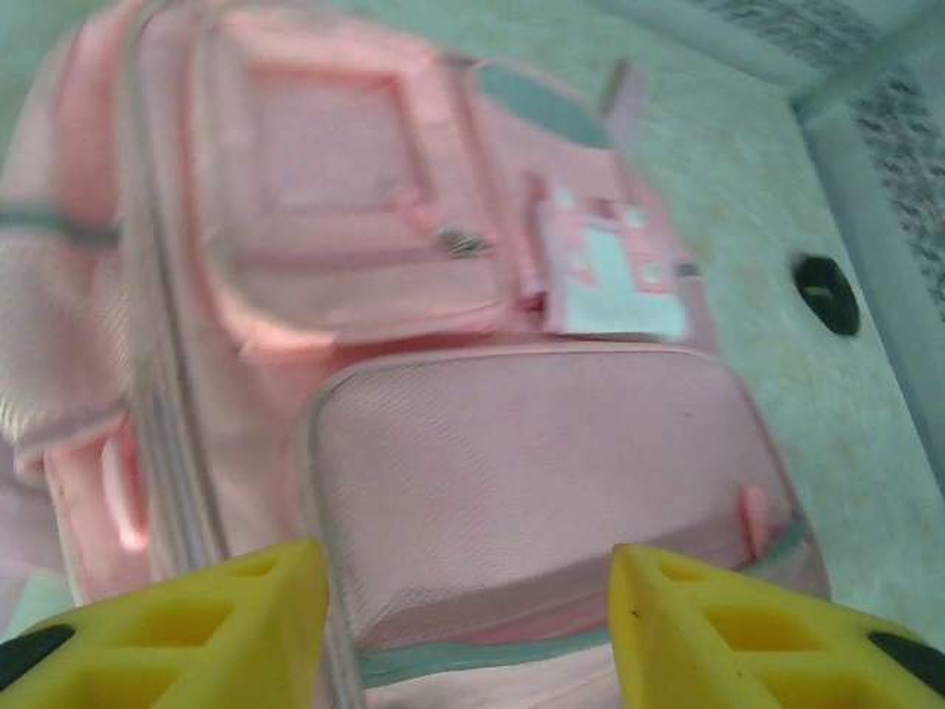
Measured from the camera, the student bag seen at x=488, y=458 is 19.5 cm away.
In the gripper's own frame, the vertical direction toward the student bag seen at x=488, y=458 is down.
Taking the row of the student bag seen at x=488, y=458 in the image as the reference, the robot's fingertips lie below it.
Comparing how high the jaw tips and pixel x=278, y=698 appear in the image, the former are higher.
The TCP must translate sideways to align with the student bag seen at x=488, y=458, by 0.7 cm right.
